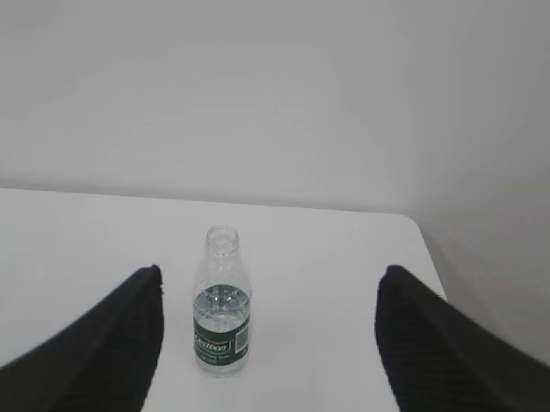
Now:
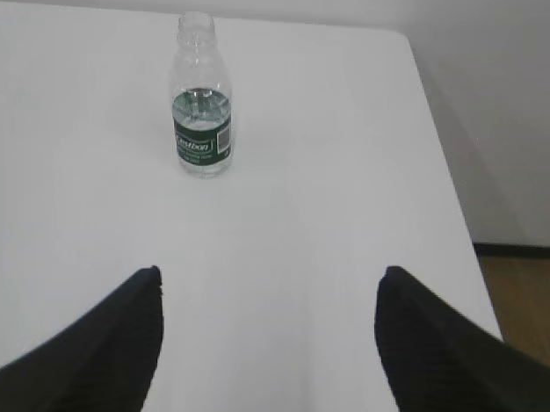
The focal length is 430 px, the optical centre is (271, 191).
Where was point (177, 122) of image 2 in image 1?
[197, 323]
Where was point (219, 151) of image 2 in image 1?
[236, 351]
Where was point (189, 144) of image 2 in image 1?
[207, 345]
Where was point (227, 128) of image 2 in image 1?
[246, 328]
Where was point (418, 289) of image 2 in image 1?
on the gripper
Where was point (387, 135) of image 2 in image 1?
hidden
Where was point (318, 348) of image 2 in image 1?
out of view
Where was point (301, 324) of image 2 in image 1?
out of view
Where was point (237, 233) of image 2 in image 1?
out of view
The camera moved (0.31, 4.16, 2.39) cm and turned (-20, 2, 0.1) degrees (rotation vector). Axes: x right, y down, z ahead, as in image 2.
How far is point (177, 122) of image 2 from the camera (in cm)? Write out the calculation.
In image 1: (197, 323)
Lens distortion: small
With the camera's turn undone = (197, 323) rotated by (20, -2, -0.1) degrees = (185, 169)
Disparity in y = 169 - 122 = 47 px
Pixels from centre = 169 - 191 = -22 px
Depth = (focal length × move down - pixels from centre × move ahead) / disparity = (430 × 4.16 - (-22) × 2.39) / 47 = (1788.8 - (-52.58)) / 47 = 1841.38 / 47 = 39.2 cm
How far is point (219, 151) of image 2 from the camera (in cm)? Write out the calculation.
In image 1: (236, 351)
Lens distortion: small
With the camera's turn undone = (236, 351) rotated by (20, -2, -0.1) degrees = (224, 194)
Disparity in y = 194 - 151 = 43 px
Pixels from centre = 194 - 191 = 3 px
Depth = (focal length × move down - pixels from centre × move ahead) / disparity = (430 × 4.16 - 3 × 2.39) / 43 = (1788.8 - 7.17) / 43 = 1781.63 / 43 = 41.4 cm
